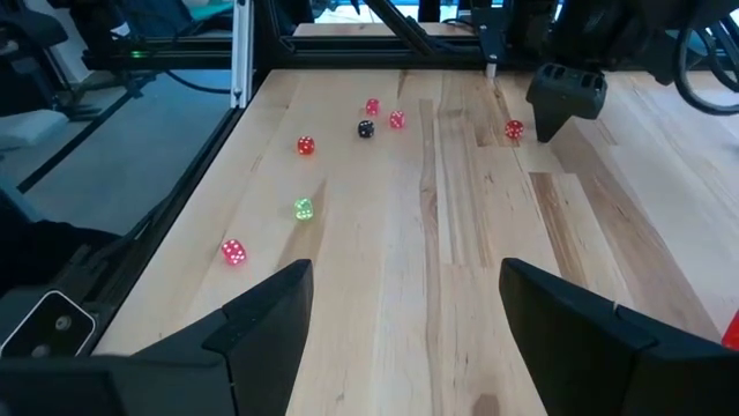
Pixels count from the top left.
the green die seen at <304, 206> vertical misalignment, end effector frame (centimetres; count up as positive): -5.5
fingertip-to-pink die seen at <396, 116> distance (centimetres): 32.4
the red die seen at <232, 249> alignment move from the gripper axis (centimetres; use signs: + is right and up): [-12.0, -7.3]
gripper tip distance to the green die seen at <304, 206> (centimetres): 22.2
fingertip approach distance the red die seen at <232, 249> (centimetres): 15.8
